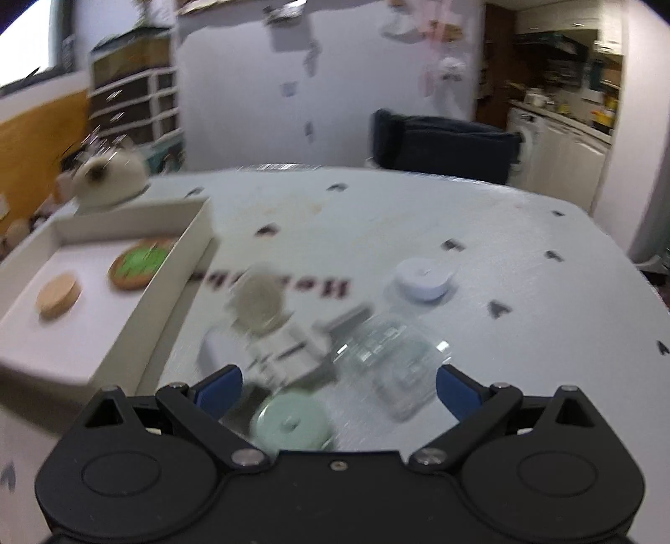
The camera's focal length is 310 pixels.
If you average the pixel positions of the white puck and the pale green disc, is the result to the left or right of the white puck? left
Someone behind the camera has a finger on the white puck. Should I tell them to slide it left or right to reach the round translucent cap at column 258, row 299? left
